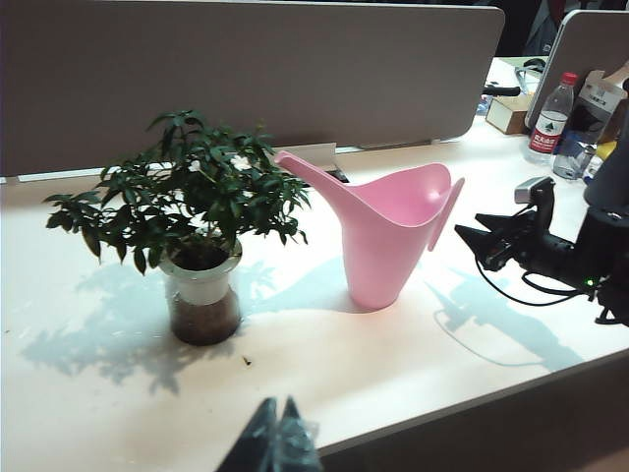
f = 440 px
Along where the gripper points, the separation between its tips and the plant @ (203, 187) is 37.6 centimeters.
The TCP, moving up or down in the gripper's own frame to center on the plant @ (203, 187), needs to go 10.5 centimeters down.
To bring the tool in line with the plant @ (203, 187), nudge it left.
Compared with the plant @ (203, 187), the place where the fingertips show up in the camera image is lower.
